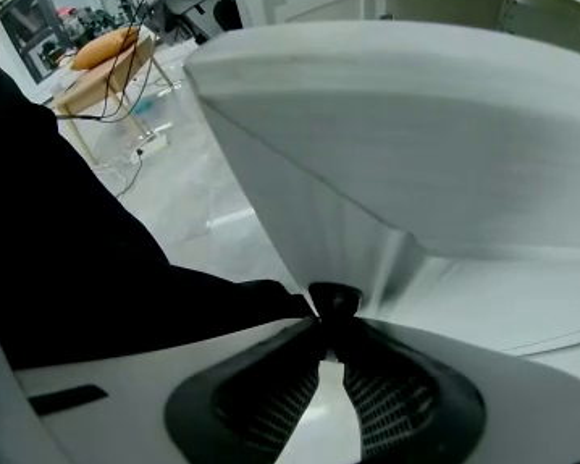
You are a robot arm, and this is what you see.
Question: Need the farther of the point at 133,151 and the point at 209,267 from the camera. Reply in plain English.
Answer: It would be the point at 133,151.

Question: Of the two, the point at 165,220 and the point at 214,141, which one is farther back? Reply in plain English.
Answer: the point at 214,141

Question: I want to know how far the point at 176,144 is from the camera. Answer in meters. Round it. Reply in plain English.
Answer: About 1.2 metres.

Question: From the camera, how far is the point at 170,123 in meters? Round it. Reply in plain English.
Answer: The camera is 1.4 metres from the point at 170,123.

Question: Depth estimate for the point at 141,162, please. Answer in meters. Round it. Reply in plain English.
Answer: It's 1.2 metres away.

